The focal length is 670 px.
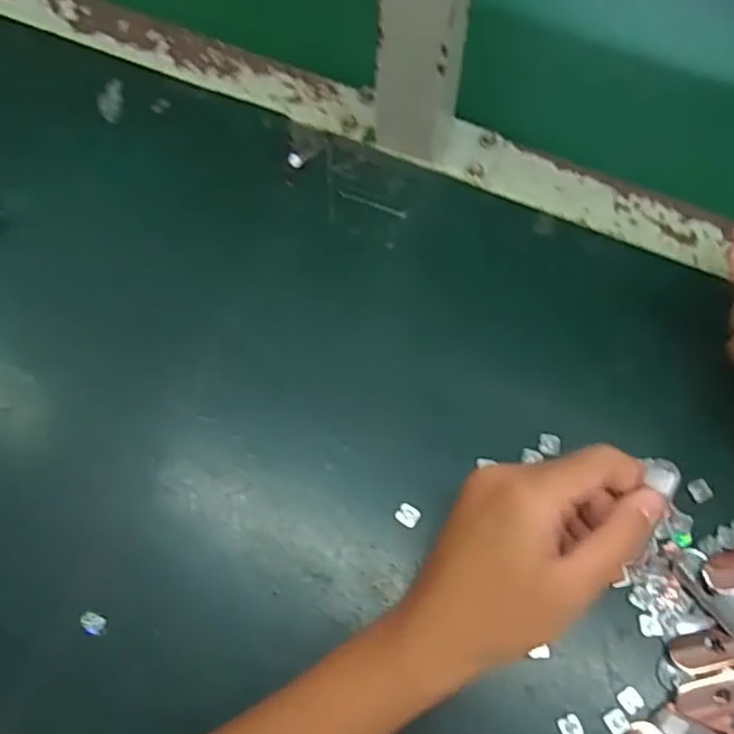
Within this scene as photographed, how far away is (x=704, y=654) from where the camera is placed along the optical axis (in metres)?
0.314

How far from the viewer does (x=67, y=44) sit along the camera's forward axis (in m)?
0.477

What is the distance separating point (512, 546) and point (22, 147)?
387 millimetres

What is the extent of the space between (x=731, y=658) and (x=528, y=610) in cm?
14.0

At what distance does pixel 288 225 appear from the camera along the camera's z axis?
0.426 meters

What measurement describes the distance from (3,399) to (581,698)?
34.9 centimetres

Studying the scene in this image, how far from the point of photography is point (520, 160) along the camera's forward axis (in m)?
0.437

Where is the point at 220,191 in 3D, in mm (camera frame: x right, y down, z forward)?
(-91, -105, 437)

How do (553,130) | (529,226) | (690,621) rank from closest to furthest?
(690,621) → (529,226) → (553,130)

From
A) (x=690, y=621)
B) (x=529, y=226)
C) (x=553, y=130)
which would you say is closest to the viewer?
(x=690, y=621)

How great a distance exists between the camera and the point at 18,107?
451 mm

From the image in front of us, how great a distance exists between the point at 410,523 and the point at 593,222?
0.708 feet

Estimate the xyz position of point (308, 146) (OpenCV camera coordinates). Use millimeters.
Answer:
(-36, -132, 439)

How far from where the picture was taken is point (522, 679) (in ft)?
1.021

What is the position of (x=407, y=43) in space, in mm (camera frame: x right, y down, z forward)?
(21, -160, 366)

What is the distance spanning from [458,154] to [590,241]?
3.87 inches

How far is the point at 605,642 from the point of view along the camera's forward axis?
0.318m

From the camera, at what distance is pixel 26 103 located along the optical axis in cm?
45.2

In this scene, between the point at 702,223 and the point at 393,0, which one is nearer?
the point at 393,0

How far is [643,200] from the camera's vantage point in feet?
1.392

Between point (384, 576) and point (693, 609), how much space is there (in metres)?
0.156

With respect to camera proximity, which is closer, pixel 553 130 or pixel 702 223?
pixel 702 223
